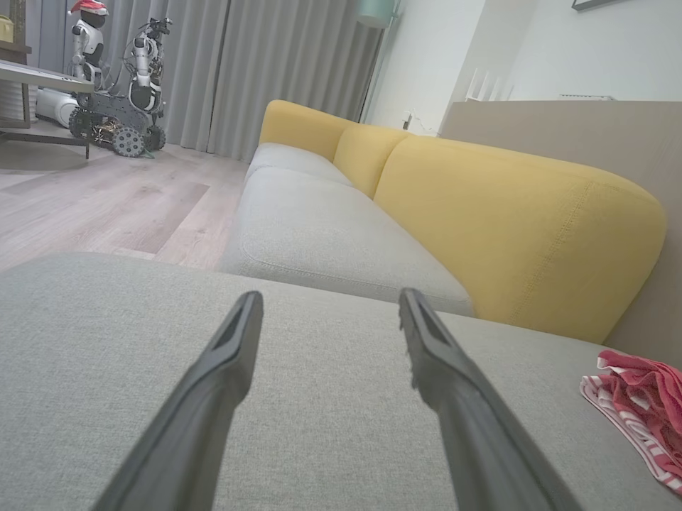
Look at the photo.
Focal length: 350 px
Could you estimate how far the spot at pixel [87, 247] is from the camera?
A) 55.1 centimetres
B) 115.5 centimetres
B) 115.5 centimetres
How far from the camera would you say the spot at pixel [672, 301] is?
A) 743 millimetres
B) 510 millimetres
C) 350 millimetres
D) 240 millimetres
A) 743 millimetres
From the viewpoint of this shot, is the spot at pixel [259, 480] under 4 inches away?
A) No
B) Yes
A) No
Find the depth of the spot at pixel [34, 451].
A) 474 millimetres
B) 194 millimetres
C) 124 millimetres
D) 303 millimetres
B) 194 millimetres
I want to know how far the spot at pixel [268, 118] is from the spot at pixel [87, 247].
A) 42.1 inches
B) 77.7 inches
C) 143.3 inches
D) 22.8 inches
B) 77.7 inches
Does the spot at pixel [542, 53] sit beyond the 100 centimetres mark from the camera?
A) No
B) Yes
B) Yes
